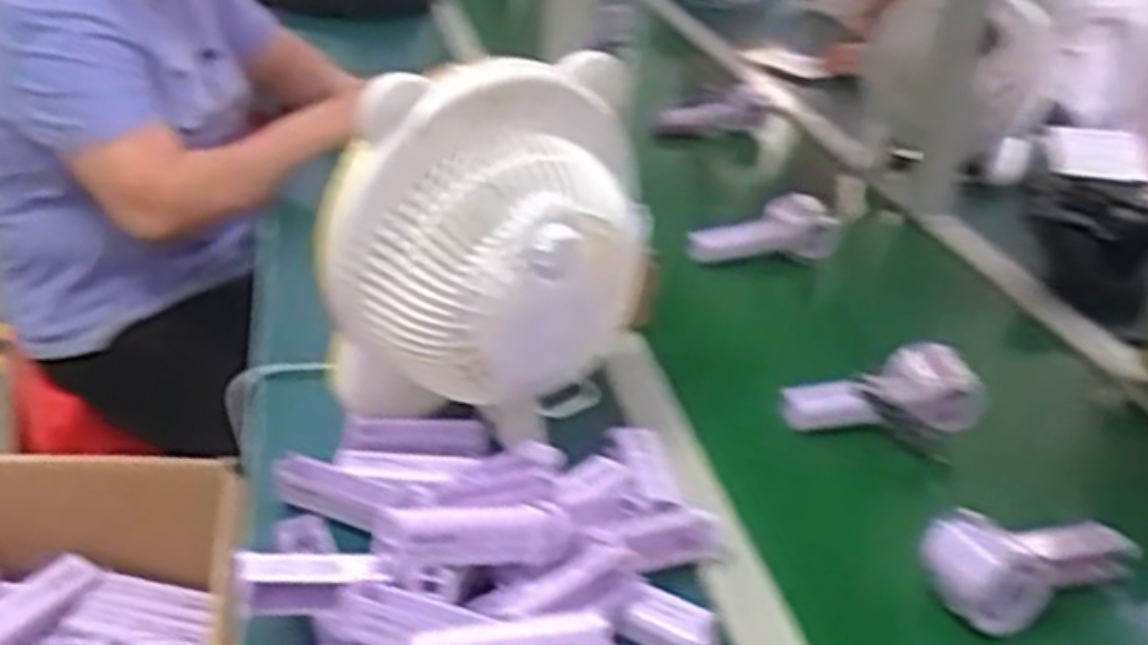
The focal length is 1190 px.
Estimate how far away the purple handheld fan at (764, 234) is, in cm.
126.7
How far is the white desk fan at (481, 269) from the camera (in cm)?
85.9
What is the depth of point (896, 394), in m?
0.93
